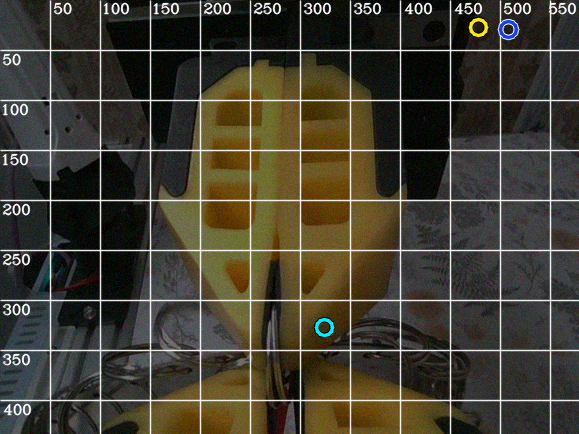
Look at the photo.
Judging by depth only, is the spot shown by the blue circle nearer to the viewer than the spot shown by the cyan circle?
Nope.

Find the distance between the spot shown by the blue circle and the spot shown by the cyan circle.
0.812 metres.

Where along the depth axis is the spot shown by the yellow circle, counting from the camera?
0.694 metres.

